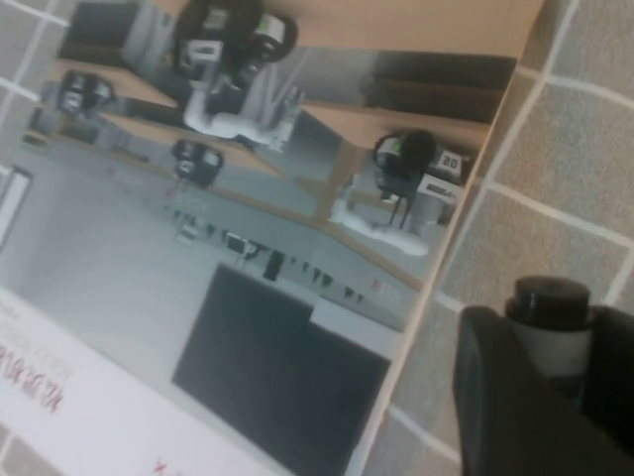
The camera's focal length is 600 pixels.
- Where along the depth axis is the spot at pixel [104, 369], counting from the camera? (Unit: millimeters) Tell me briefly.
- 251 mm from the camera.
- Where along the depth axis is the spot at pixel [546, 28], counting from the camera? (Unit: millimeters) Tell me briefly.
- 198 mm from the camera.
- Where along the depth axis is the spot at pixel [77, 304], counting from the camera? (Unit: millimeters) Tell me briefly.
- 264 mm from the camera.
